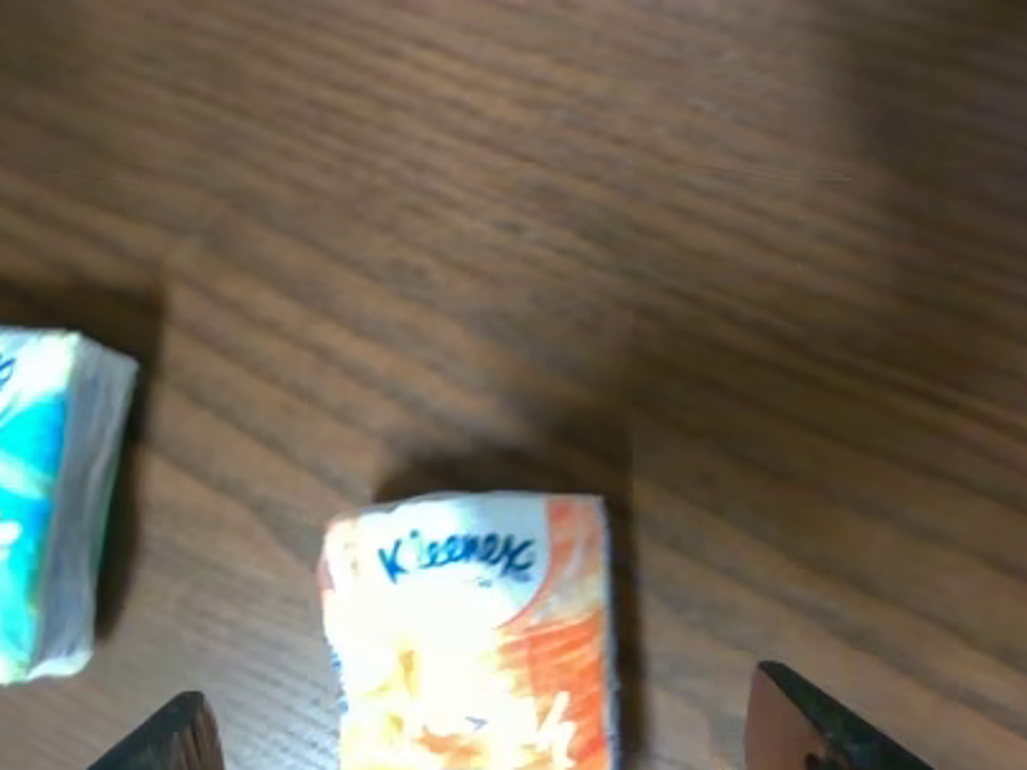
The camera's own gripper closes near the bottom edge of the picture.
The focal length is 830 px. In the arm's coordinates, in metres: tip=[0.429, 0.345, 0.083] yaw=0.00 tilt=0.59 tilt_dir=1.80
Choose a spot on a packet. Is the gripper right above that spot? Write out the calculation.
Packet: pixel (466, 575)
Going straight down, the gripper lands at: (508, 691)
Offset right in the image ≈ -0.007 m
Offset up in the image ≈ 0.020 m
Image right, in the arm's axes = (cos(yaw), sin(yaw)) = (cos(0.00), sin(0.00)) = (1.000, 0.000)
Image up, in the arm's axes = (-sin(yaw), cos(yaw)) = (0.000, 1.000)
Move = offset right × image right + offset up × image up = -0.007 × (1.000, 0.000) + 0.020 × (0.000, 1.000) = (-0.007, 0.020) m
Goal = tip + move = (0.429, 0.345) + (-0.007, 0.020) = (0.422, 0.365) m
Length of the move = √((-0.007)² + 0.020²) = 0.021 m
Lined up (within 0.02 m)? 0.021 ≥ 0.02, so no
